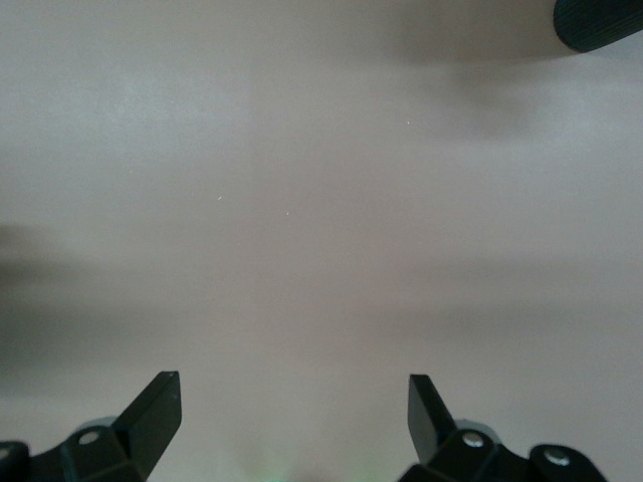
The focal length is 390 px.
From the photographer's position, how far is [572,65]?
0.521 metres

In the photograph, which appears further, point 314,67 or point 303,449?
point 303,449

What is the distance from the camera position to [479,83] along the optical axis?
526mm

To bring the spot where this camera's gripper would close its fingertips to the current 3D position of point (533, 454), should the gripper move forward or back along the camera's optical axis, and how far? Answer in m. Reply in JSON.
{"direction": "back", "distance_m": 0.066}

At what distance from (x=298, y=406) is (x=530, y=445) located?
15.18 inches

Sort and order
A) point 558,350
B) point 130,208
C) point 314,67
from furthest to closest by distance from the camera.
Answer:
point 558,350 > point 130,208 > point 314,67

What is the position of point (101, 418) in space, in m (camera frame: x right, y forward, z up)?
(-0.358, 0.622, -0.284)

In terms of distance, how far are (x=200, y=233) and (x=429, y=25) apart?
42.5 cm

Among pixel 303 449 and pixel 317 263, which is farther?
pixel 303 449

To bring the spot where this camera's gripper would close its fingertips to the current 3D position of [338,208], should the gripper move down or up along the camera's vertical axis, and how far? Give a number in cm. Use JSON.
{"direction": "up", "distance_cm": 10.9}

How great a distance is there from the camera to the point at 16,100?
0.530 m

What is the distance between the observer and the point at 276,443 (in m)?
0.631

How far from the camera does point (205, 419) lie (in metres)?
0.623

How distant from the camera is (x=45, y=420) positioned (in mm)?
623

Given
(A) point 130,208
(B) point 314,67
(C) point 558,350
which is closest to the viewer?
(B) point 314,67

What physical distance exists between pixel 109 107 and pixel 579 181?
0.669 metres

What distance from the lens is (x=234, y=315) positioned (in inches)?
23.20

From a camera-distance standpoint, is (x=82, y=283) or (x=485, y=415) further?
(x=485, y=415)

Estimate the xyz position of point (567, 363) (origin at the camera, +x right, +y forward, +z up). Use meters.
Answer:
(0.381, 0.603, -0.189)

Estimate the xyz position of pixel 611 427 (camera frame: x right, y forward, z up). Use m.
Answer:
(0.465, 0.623, -0.299)

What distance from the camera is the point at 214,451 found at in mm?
635

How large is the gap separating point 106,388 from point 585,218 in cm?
77.4

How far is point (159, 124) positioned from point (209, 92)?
0.083m

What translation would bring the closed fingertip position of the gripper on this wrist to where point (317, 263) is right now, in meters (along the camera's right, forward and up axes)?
(0.002, 0.410, 0.029)

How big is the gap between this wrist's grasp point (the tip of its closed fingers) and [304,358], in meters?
0.456

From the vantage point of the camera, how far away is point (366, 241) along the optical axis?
568 mm

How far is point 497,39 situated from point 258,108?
334 millimetres
